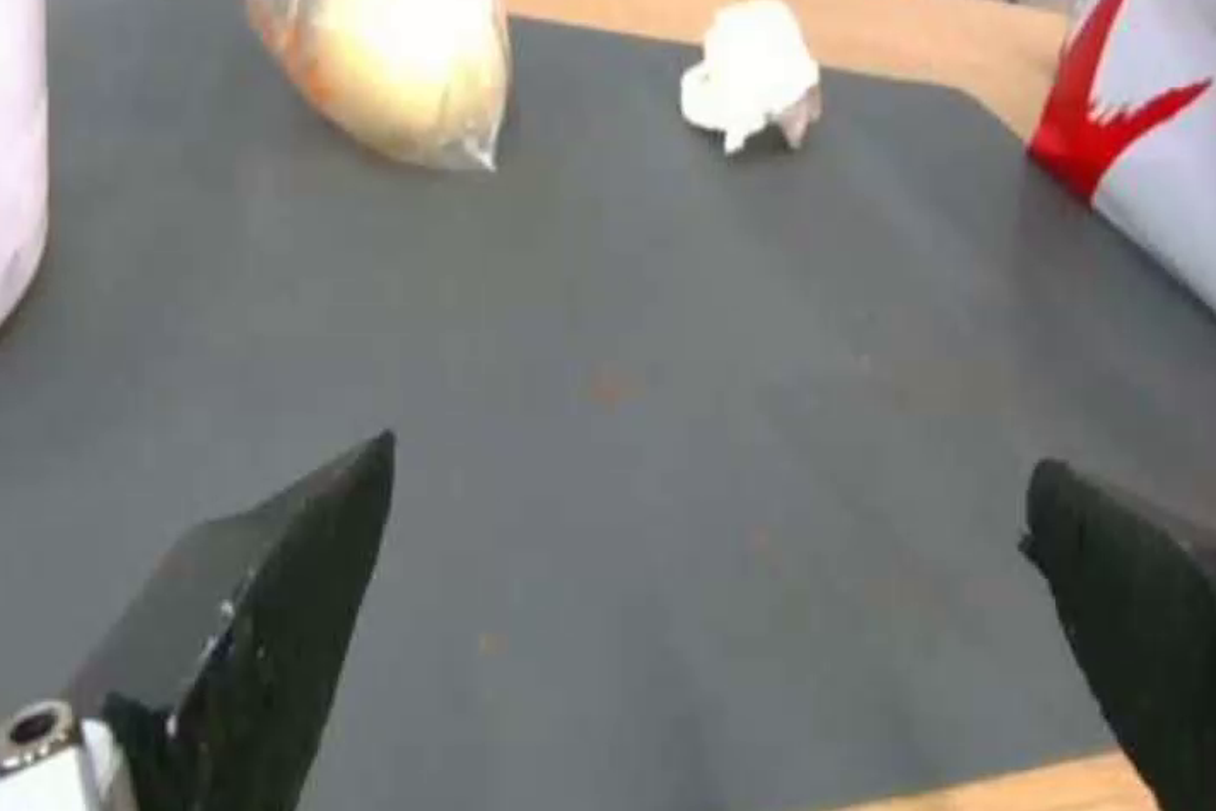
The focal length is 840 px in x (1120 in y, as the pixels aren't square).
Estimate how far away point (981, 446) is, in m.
0.28
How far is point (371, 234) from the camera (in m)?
0.29
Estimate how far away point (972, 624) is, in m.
0.23
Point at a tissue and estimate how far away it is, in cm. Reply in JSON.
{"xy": [750, 75], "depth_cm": 38.3}
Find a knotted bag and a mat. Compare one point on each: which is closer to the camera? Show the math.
Knotted bag: pixel (381, 16), depth: about 28.8 cm
Mat: pixel (648, 432), depth: about 25.1 cm
Comparison: 25.1 < 28.8
Answer: mat
